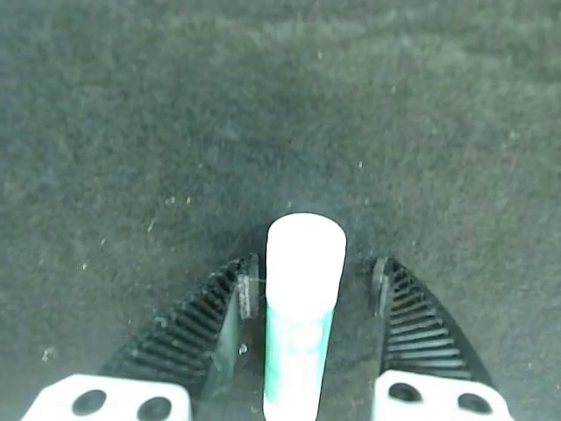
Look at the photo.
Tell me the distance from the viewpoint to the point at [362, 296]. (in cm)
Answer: I'd estimate 13.7 centimeters.
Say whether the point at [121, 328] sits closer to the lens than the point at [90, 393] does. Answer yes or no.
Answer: no
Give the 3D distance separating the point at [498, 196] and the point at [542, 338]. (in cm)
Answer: Close to 7.4 centimeters.
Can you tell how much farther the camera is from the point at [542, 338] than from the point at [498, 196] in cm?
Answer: About 3.8 centimeters further away.
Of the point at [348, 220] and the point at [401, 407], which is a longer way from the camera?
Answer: the point at [348, 220]
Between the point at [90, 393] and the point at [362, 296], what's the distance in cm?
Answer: About 8.9 centimeters, straight-line.
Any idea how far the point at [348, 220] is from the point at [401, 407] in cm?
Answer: Approximately 5.7 centimeters.
